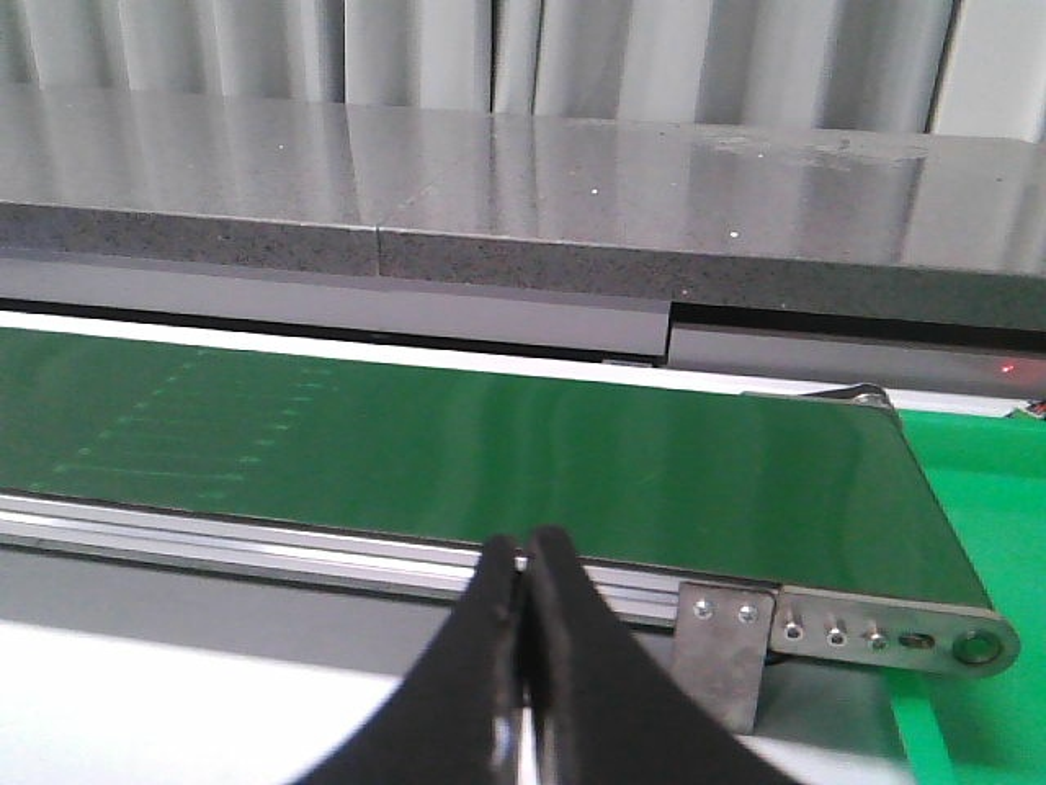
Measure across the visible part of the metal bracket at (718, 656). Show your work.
Real span ~ 3.3 cm
Endpoints: (673, 651), (764, 662)
Span in pixels = sqrt((764 - 673)**2 + (662 - 651)**2) = 92 px
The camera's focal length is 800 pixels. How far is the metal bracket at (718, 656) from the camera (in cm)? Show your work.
Depth = focal length * real span / span in pixels = 800 * 3.3 / 92 = 28.7 cm
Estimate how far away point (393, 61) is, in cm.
123.8
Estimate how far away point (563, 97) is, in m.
1.20
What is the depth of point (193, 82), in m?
1.30
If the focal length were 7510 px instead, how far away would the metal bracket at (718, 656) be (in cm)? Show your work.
Depth = focal length * real span / span in pixels = 7510 * 3.3 / 92 = 269.4 cm
